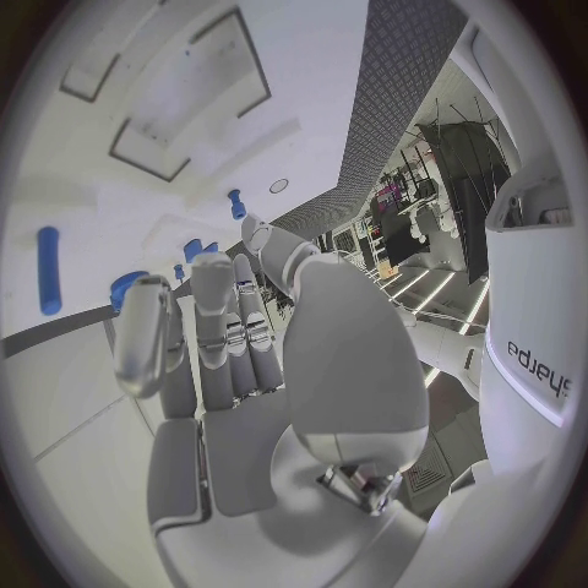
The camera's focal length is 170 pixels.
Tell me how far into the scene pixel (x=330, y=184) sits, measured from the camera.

22.3 cm

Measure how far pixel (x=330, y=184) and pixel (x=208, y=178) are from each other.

17.9 cm

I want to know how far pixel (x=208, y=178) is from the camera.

10.8 cm

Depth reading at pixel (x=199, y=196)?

12.1 cm

